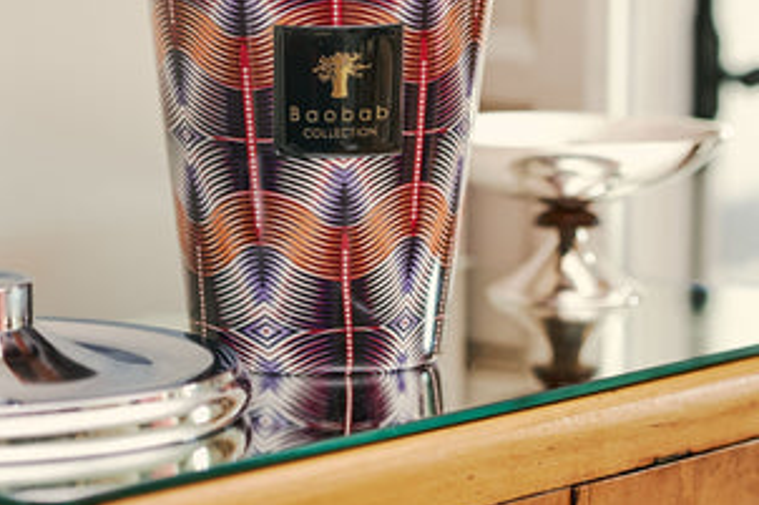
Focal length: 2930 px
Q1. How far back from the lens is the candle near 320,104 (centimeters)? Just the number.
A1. 140.4

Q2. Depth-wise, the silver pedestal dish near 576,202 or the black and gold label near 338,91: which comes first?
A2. black and gold label

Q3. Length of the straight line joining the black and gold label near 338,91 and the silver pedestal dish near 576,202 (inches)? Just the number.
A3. 12.4

